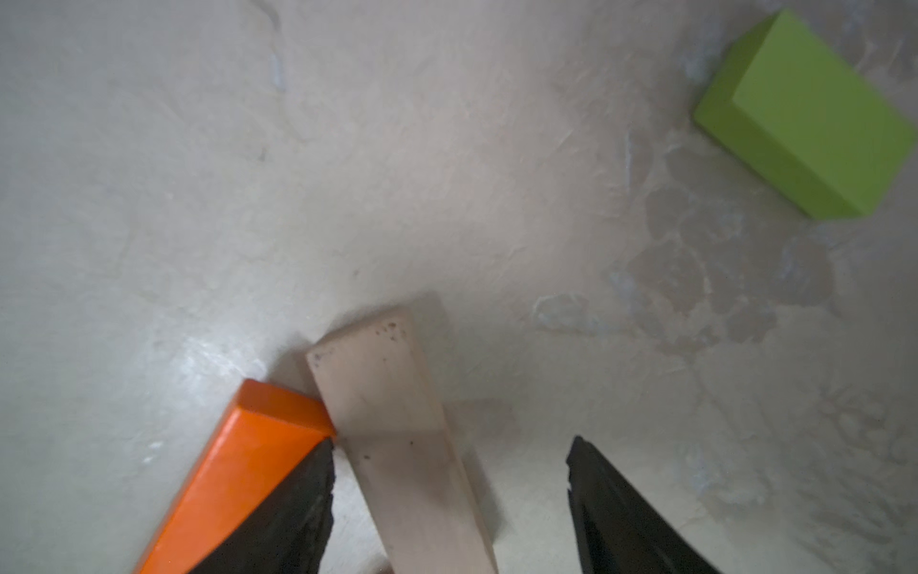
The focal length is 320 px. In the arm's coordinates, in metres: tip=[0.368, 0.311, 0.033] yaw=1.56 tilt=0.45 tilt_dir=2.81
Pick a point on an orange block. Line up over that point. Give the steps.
Orange block: at (275, 423)
Spot straight below the gripper: (454, 461)
Error right in the image: about -0.051 m
Error up in the image: about 0.014 m
Image right, in the arm's axes = (cos(yaw), sin(yaw)) = (cos(1.56), sin(1.56)) = (0.011, 1.000)
Image up, in the arm's axes = (-sin(yaw), cos(yaw)) = (-1.000, 0.011)
Move = error right * image right + error up * image up = -0.051 * (0.011, 1.000) + 0.014 * (-1.000, 0.011) = (-0.015, -0.051) m
Goal = tip + move = (0.368, 0.311) + (-0.015, -0.051) = (0.353, 0.260) m
Length of the move = sqrt((-0.015)^2 + (-0.051)^2) = 0.053 m
Lined up to begin with (within 0.02 m)? 0.053 >= 0.02, so no
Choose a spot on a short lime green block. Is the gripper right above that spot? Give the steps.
Short lime green block: at (789, 108)
Spot straight below the gripper: (454, 461)
Error right in the image: about 0.100 m
Error up in the image: about 0.101 m
Image right, in the arm's axes = (cos(yaw), sin(yaw)) = (cos(1.56), sin(1.56)) = (0.011, 1.000)
Image up, in the arm's axes = (-sin(yaw), cos(yaw)) = (-1.000, 0.011)
Move = error right * image right + error up * image up = 0.100 * (0.011, 1.000) + 0.101 * (-1.000, 0.011) = (-0.100, 0.101) m
Goal = tip + move = (0.368, 0.311) + (-0.100, 0.101) = (0.268, 0.412) m
Length of the move = sqrt((-0.100)^2 + 0.101^2) = 0.142 m
Lined up (within 0.02 m)? 0.142 >= 0.02, so no
